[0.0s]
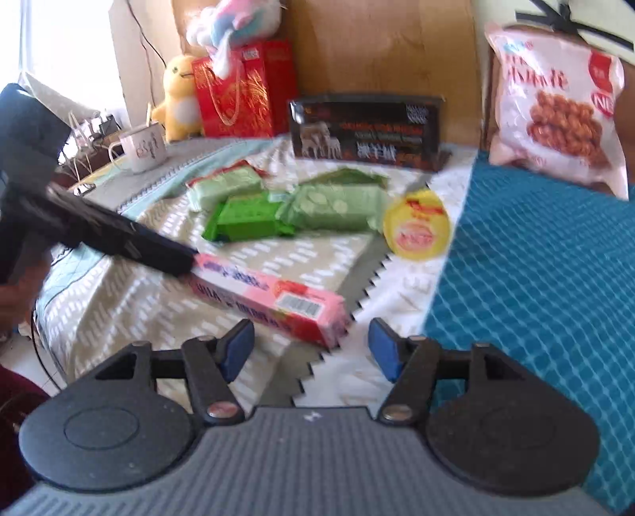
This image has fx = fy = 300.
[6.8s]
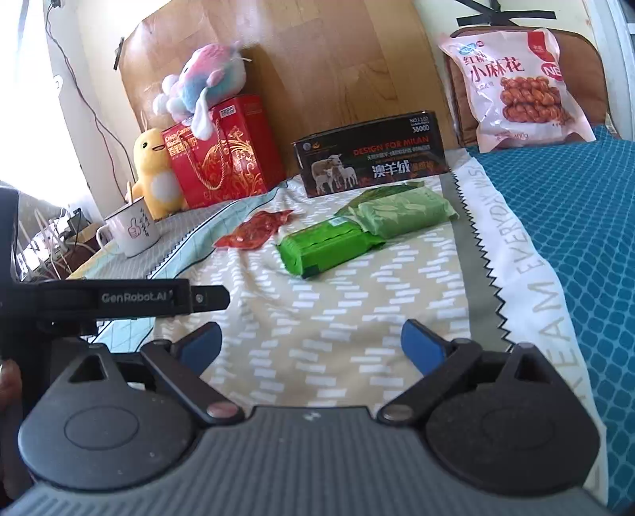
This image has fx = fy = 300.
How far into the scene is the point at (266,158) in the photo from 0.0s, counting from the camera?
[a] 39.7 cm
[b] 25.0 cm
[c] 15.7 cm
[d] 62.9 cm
[a]

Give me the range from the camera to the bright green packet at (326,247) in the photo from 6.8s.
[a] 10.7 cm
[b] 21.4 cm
[b]

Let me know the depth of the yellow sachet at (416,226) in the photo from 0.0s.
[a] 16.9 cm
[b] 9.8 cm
[a]

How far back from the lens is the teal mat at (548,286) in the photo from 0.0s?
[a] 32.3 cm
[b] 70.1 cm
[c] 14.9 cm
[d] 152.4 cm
[c]

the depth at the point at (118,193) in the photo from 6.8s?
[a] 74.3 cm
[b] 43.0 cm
[a]

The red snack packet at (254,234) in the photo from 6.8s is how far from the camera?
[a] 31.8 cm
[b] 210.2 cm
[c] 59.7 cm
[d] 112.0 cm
[a]

